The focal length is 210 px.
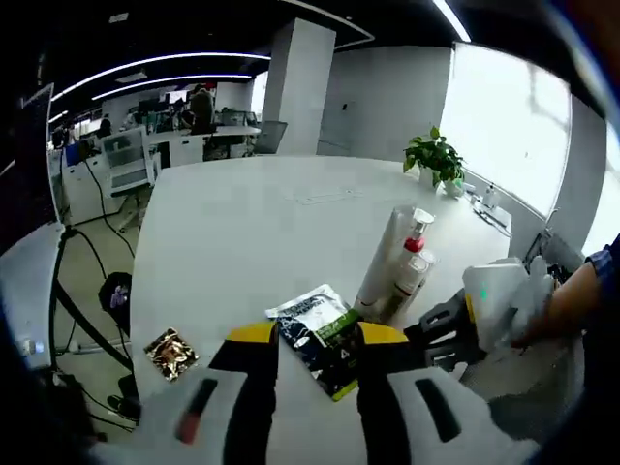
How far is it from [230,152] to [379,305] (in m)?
2.935

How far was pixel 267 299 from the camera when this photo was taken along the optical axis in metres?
0.299

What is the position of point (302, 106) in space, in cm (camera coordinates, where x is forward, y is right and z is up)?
(259.1, -15.9, 186.1)

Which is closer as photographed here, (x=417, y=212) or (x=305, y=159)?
(x=417, y=212)

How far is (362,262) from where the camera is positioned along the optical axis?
0.411 metres

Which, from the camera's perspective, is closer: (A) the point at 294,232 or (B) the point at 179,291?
(B) the point at 179,291

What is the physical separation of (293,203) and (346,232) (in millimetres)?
187

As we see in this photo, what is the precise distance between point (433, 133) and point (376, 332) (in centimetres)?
130.8

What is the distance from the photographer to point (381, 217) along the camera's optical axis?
0.611 metres

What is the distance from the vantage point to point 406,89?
217.7 cm

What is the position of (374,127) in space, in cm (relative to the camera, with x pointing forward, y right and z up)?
(281.5, 95.7, 165.9)

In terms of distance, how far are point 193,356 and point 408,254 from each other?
31.7 cm

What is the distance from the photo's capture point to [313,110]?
8.914 feet

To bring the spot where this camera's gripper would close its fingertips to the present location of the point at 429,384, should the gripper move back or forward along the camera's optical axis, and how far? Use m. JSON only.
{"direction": "back", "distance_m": 0.081}

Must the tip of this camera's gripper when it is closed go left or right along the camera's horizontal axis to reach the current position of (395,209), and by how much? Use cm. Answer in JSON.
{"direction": "right", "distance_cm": 8.6}

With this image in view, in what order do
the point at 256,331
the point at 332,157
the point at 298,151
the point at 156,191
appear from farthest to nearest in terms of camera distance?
the point at 298,151 → the point at 332,157 → the point at 156,191 → the point at 256,331

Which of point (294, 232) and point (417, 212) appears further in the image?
point (294, 232)

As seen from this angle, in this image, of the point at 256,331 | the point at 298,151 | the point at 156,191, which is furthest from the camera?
the point at 298,151

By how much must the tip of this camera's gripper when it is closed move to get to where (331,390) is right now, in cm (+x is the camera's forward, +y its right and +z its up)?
(6.6, 2.4, -13.8)

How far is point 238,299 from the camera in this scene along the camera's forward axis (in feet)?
0.949

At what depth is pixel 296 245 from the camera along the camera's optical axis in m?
0.428

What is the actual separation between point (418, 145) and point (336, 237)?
0.966m

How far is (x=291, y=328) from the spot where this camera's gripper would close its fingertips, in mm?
159

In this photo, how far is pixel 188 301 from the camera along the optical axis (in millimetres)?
262

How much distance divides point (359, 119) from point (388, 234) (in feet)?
11.269

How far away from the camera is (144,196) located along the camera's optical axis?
65.44 inches

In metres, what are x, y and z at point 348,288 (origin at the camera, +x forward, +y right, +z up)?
(0.345, 0.060, -0.096)
